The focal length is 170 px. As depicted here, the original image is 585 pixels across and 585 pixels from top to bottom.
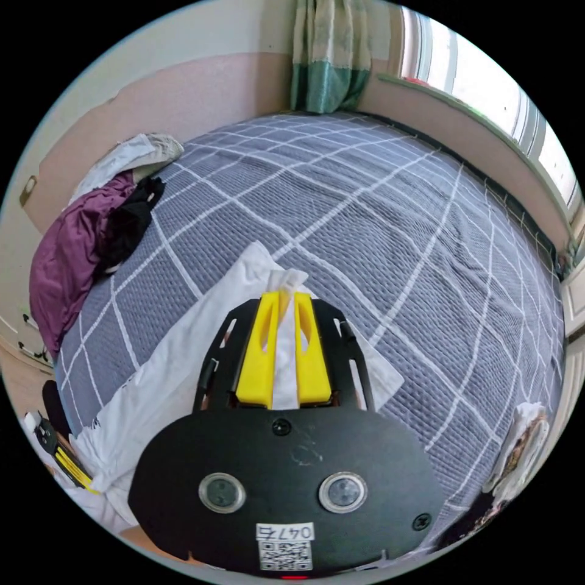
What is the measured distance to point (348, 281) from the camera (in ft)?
0.760

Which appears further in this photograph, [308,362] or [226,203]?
[226,203]

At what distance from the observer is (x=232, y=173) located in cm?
36.4

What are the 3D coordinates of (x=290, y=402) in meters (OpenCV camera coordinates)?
(-0.003, 0.122, 0.176)

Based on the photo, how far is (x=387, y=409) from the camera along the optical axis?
0.559 feet

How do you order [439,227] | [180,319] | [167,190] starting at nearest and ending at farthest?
1. [180,319]
2. [439,227]
3. [167,190]

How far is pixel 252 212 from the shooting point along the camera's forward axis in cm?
29.1

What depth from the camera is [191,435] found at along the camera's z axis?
0.127 ft

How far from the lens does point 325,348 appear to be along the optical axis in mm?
78

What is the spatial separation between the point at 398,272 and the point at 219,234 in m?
0.308

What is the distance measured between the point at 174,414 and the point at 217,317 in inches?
5.74

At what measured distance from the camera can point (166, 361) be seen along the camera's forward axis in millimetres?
188

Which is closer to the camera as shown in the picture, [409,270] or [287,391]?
[287,391]

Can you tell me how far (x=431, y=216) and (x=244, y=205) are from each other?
421mm

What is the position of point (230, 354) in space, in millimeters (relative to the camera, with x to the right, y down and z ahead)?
(-29, 27, 74)

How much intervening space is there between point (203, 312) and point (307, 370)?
19.8 centimetres

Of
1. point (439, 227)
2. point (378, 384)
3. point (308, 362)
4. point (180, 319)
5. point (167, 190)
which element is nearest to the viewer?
point (308, 362)

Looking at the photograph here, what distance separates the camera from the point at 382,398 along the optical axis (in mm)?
170

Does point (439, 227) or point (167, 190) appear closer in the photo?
point (439, 227)

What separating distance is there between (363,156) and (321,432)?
0.625 m

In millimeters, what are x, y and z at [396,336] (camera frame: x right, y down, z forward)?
(141, 54, 205)

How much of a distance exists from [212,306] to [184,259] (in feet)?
0.365

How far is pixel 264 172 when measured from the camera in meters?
0.354
